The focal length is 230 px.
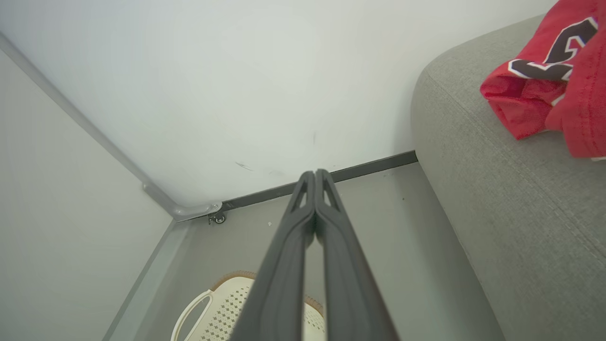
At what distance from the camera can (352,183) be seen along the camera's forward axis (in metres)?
0.749

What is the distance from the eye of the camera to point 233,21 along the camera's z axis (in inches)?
19.36

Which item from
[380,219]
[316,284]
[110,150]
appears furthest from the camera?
[110,150]

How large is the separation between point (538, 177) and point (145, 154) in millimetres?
911

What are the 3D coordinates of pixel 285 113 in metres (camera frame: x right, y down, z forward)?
(-0.044, -0.147, 0.628)

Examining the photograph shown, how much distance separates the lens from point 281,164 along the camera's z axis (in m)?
0.748

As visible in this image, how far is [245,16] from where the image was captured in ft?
1.589

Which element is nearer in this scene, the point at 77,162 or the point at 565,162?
the point at 565,162

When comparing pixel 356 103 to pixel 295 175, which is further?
pixel 295 175

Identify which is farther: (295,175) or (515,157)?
(295,175)

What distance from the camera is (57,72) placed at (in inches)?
23.16

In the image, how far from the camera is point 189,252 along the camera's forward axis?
822mm

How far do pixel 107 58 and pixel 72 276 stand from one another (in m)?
0.545

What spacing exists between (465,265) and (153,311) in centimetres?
84.5

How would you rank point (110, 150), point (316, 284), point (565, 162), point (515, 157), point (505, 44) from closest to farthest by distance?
point (565, 162)
point (515, 157)
point (505, 44)
point (316, 284)
point (110, 150)

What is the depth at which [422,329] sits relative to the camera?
0.418 m

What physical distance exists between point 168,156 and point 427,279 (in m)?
0.789

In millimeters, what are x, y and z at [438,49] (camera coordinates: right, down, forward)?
(293, -254, 495)

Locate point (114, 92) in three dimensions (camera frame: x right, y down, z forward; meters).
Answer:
(-0.506, -0.205, 0.618)

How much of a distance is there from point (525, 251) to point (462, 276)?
0.292 m

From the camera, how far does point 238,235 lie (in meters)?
0.784

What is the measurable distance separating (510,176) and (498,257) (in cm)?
9.6

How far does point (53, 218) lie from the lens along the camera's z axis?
0.549 m
